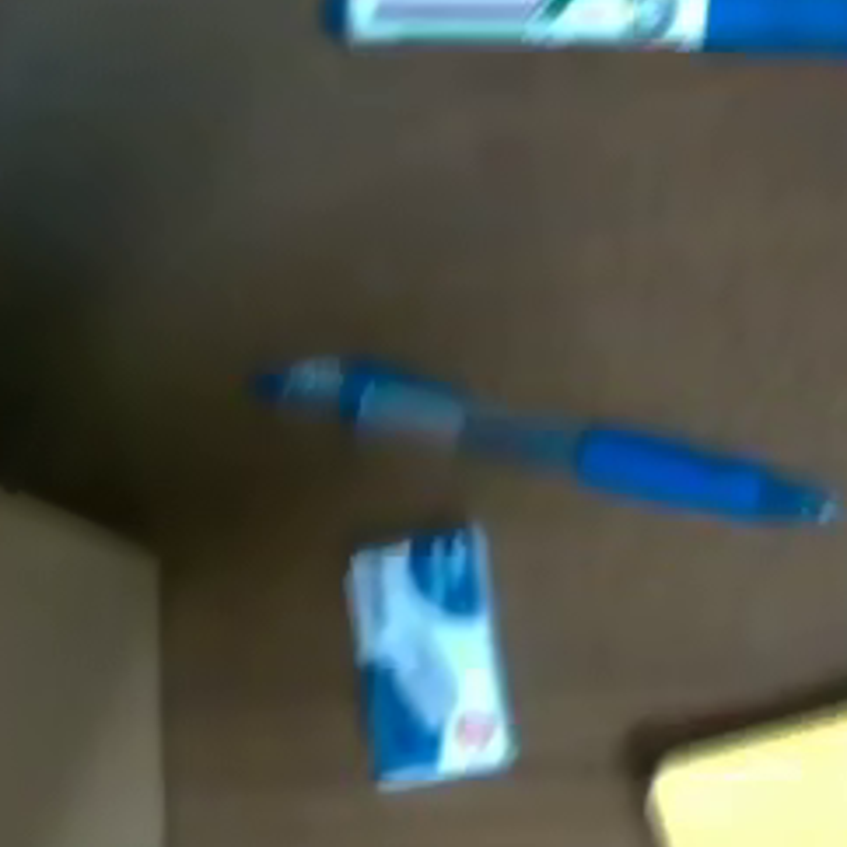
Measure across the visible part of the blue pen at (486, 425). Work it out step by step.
Physical span ≈ 14.3 cm
Edges: (277, 371), (839, 517)
Apparent span = √((839 - 277)² + (517 - 371)²) = 581 px
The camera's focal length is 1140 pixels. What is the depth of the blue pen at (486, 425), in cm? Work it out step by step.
Distance = focal length · physical span / apparent span = 1140 · 14.3 / 581 = 28.1 cm
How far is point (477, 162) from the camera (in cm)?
29.6
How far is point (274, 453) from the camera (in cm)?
29.4
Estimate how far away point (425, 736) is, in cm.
25.1
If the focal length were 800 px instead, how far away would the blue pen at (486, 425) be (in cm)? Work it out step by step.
Distance = focal length · physical span / apparent span = 800 · 14.3 / 581 = 19.7 cm
